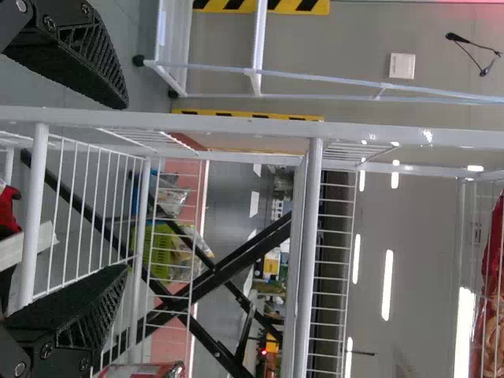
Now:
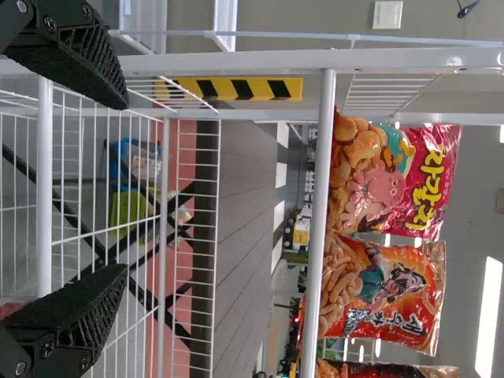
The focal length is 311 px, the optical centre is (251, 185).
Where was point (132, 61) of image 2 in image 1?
[97, 116]
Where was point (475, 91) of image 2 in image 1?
hidden
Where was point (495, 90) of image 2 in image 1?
hidden
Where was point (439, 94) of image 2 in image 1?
hidden
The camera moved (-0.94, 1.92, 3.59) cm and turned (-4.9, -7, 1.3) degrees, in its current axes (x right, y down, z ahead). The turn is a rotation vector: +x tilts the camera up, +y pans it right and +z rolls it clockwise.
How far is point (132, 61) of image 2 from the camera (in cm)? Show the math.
Match in image 1: (97, 116)
Lens distortion: small
Without the rotation = (97, 116) rotated by (4.9, 7, -1.3) degrees = (137, 95)
Disparity in y = 95 - 61 = 34 px
Pixels from centre = 95 - 185 = -90 px
Depth = (focal length * move down - pixels from centre * move ahead) / disparity = (311 * 1.92 - (-90) * 3.59) / 34 = (597.12 - (-323.1)) / 34 = 920.22 / 34 = 27.1 cm
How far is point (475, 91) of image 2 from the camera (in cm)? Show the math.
Match in image 1: hidden, so can't triangulate
Depth by eye ~ 133.0 cm
